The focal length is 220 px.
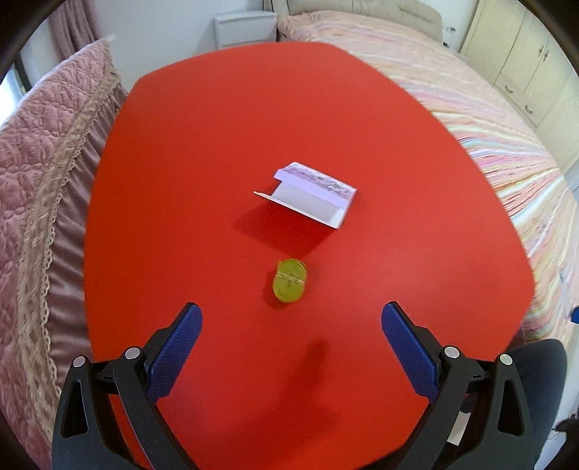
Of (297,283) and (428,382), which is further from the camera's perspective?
(297,283)

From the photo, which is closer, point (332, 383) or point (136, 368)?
point (136, 368)

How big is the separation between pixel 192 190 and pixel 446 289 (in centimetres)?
25.1

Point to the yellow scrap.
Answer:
(290, 280)

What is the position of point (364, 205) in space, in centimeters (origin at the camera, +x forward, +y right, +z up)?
(19.2, 6.6, 3.6)

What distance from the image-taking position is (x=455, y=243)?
18.3 centimetres

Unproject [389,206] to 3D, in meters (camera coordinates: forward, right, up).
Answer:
(0.194, 0.093, 0.036)

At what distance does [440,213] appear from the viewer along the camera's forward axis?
0.20 m

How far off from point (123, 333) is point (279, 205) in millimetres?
175

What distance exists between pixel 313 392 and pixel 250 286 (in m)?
0.09

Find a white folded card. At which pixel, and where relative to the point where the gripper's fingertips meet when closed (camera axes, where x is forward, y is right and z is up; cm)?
[311, 195], offset (5.6, 1.7, 7.7)

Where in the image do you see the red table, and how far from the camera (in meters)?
(203, 152), 0.211 meters

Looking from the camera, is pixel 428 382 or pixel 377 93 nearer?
pixel 428 382

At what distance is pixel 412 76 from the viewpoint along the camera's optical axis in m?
0.50

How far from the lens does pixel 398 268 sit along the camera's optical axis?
6.65 inches

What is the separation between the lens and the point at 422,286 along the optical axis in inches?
6.43

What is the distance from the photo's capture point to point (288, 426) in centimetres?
11.7

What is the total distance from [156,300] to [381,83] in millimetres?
478

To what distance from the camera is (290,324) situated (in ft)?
0.49

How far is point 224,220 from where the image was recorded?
179 mm
